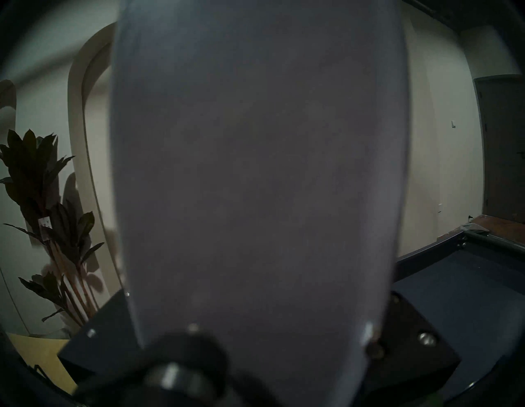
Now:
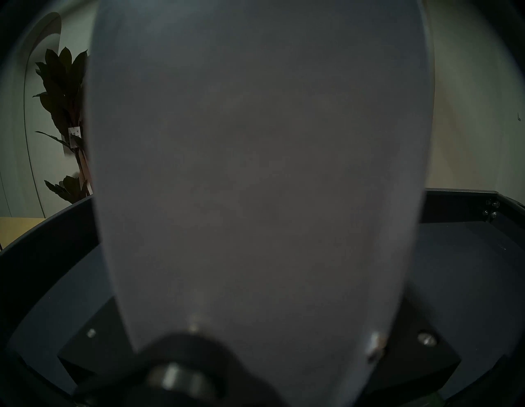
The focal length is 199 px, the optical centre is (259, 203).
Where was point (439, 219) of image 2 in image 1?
[433, 263]
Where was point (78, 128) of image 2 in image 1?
[48, 218]
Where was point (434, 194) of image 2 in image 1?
[428, 250]
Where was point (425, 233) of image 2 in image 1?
[430, 277]
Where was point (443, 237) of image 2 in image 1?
[441, 276]
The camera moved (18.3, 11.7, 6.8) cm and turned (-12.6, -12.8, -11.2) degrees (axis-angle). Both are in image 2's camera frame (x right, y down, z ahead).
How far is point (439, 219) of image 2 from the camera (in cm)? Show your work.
Match in image 1: (433, 263)
Lens distortion: too large to triangulate
Estimated depth ≈ 27.0 cm
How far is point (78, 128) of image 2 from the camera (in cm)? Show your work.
Match in image 1: (48, 218)
Lens distortion: too large to triangulate
Estimated depth ≈ 101.9 cm
